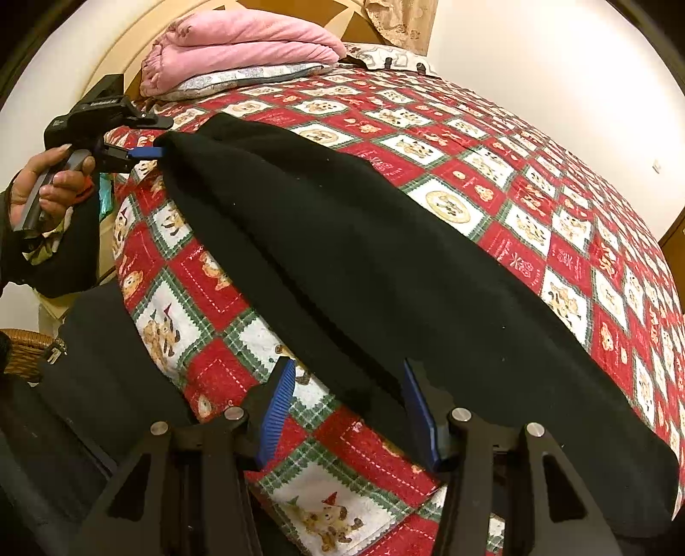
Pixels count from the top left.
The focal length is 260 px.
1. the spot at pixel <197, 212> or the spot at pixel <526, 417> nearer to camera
the spot at pixel <526, 417>
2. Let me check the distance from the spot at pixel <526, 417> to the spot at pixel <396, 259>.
14.8 centimetres
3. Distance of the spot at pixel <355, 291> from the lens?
17.9 centimetres
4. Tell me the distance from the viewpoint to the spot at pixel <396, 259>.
19.0 centimetres
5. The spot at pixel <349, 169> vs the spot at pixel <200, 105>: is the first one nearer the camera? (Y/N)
Y
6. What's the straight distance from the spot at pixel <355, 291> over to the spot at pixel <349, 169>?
12.2 centimetres
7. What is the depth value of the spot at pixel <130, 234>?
22.3 centimetres
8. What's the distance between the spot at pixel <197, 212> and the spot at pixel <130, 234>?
10.4 centimetres
